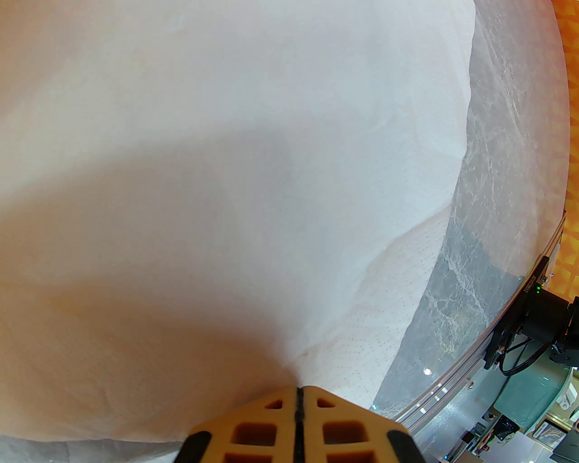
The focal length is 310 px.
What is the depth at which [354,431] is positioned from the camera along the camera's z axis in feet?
0.21

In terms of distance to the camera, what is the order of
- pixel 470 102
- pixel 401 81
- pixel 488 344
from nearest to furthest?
pixel 401 81
pixel 470 102
pixel 488 344

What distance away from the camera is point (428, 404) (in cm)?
19.5

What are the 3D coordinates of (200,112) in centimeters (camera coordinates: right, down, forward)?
(-1.8, -2.5, 5.3)

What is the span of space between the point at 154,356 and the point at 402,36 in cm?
11.2

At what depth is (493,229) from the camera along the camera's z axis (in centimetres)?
14.8

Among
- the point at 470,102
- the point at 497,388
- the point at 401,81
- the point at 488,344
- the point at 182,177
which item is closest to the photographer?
the point at 182,177

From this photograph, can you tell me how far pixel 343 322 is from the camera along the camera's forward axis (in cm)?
9.5

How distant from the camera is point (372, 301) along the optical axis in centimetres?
10.0

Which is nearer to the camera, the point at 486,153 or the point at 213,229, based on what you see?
the point at 213,229

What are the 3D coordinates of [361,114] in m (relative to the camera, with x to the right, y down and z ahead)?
(0.018, -0.033, 0.072)

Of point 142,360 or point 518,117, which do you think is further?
point 518,117

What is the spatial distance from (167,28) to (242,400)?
3.89 inches

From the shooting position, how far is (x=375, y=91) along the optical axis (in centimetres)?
7.2

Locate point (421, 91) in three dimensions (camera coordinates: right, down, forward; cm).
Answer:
(4.1, -4.8, 8.1)

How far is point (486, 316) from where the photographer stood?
0.650 feet

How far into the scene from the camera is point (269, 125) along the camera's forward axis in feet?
0.20

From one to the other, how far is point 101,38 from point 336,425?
0.327 feet

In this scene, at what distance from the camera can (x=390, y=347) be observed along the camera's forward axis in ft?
0.39

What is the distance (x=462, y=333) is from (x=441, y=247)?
0.316 ft

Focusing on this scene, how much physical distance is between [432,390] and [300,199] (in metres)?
0.19

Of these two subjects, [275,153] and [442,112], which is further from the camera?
[442,112]

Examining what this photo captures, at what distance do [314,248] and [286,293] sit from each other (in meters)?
0.01
